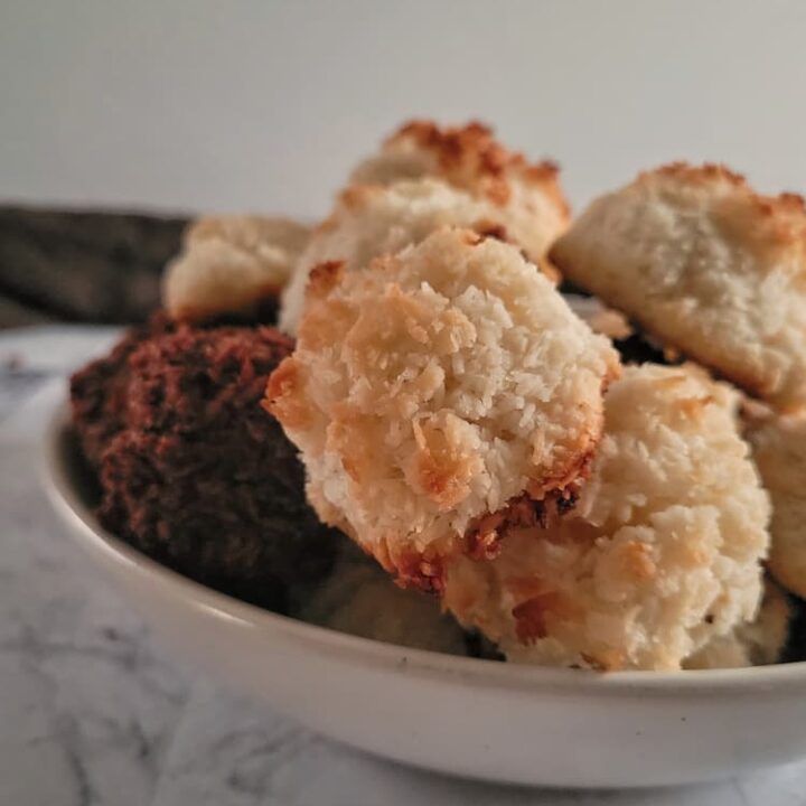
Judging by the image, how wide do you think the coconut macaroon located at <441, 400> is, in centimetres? 4.3 cm
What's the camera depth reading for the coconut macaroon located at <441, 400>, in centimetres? 19.1 cm
